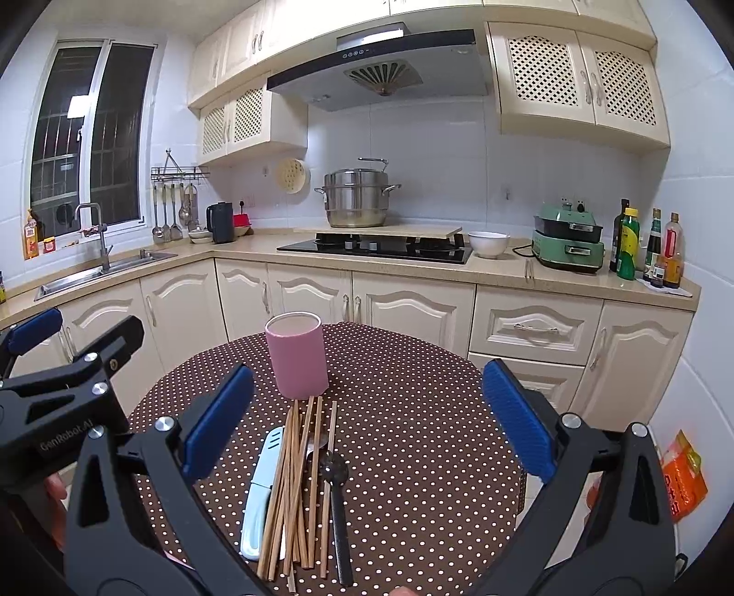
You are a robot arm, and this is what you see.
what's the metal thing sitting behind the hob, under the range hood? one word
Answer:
Pot
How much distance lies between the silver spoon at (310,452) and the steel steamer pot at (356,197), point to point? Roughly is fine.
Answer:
99 cm
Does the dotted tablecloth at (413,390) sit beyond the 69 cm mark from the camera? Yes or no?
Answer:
No
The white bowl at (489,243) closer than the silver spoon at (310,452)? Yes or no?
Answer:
No
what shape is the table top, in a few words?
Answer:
Round, with curved edges
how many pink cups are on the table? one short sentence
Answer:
There is one pink cup on the table.
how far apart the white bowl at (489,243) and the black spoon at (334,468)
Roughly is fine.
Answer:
84 cm
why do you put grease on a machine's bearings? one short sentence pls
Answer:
Grease reduces friction and wear between the moving parts.
